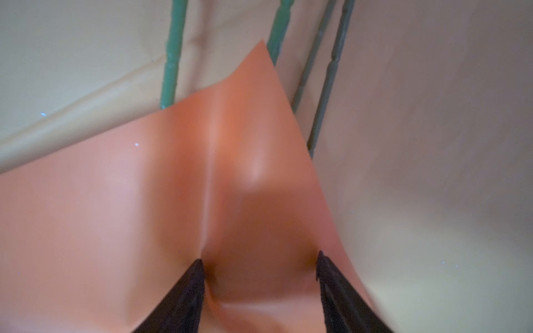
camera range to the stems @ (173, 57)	8 cm
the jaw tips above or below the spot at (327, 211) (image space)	below
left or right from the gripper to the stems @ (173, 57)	left
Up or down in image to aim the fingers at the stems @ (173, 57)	up
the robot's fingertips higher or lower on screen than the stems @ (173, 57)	lower
